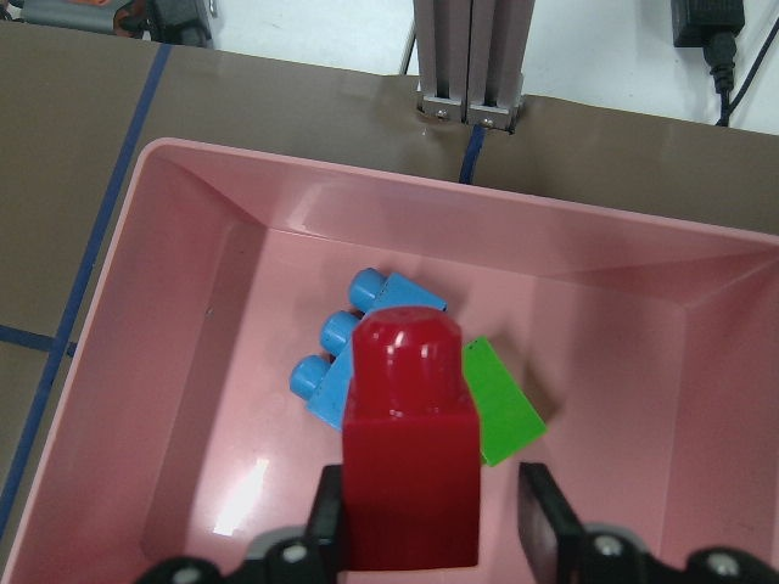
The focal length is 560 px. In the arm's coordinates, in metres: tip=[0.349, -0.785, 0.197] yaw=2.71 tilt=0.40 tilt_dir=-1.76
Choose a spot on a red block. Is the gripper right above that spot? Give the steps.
Red block: pixel (412, 459)
Spot straight below the gripper: (434, 499)
Error right in the picture ≈ -0.004 m
Error up in the picture ≈ 0.010 m
Picture right, in the arm's axes = (cos(yaw), sin(yaw)) = (cos(2.71), sin(2.71)) = (-0.908, 0.418)
Picture up, in the arm's axes = (-sin(yaw), cos(yaw)) = (-0.418, -0.908)
Move = error right × picture right + error up × picture up = -0.004 × (-0.908, 0.418) + 0.010 × (-0.418, -0.908) = (-0.001, -0.011) m
Goal = tip + move = (0.349, -0.785) + (-0.001, -0.011) = (0.348, -0.796) m
Distance to move = √((-0.001)² + (-0.011)²) = 0.011 m
Lined up (within 0.02 m)? 0.011 < 0.02, so yes
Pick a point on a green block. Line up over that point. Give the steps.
Green block: pixel (509, 420)
Spot straight below the gripper: (434, 499)
Error right in the picture ≈ 0.036 m
Error up in the picture ≈ 0.031 m
Picture right, in the arm's axes = (cos(yaw), sin(yaw)) = (cos(2.71), sin(2.71)) = (-0.908, 0.418)
Picture up, in the arm's axes = (-sin(yaw), cos(yaw)) = (-0.418, -0.908)
Move = error right × picture right + error up × picture up = 0.036 × (-0.908, 0.418) + 0.031 × (-0.418, -0.908) = (-0.046, -0.013) m
Goal = tip + move = (0.349, -0.785) + (-0.046, -0.013) = (0.303, -0.798) m
Distance to move = √((-0.046)² + (-0.013)²) = 0.048 m
Lined up before moving (within 0.02 m)? 0.048 ≥ 0.02, so no
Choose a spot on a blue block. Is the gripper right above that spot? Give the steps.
Blue block: pixel (320, 382)
Spot straight below the gripper: (434, 499)
Error right in the picture ≈ -0.069 m
Error up in the picture ≈ 0.054 m
Picture right, in the arm's axes = (cos(yaw), sin(yaw)) = (cos(2.71), sin(2.71)) = (-0.908, 0.418)
Picture up, in the arm's axes = (-sin(yaw), cos(yaw)) = (-0.418, -0.908)
Move = error right × picture right + error up × picture up = -0.069 × (-0.908, 0.418) + 0.054 × (-0.418, -0.908) = (0.040, -0.078) m
Goal = tip + move = (0.349, -0.785) + (0.040, -0.078) = (0.389, -0.863) m
Distance to move = √(0.040² + (-0.078)²) = 0.088 m
Lined up (within 0.02 m)? 0.088 ≥ 0.02, so no
